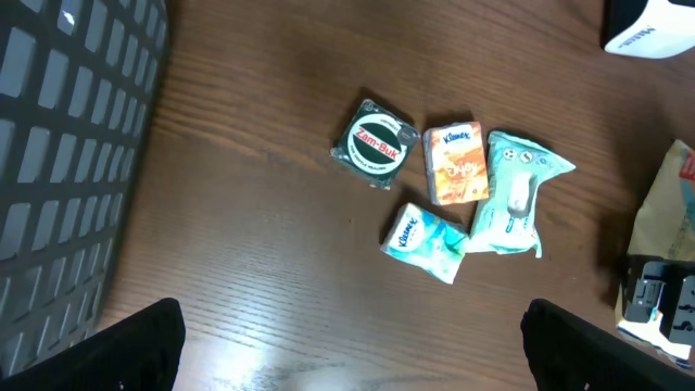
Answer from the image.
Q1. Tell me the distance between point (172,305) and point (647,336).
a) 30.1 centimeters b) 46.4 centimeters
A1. b

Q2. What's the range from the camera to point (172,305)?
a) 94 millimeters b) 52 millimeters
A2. a

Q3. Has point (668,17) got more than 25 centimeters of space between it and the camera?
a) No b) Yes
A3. b

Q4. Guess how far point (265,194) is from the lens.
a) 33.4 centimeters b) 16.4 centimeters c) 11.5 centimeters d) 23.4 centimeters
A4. a

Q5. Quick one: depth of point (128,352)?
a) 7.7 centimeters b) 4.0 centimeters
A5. a

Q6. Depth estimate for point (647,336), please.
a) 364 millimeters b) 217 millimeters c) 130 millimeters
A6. a

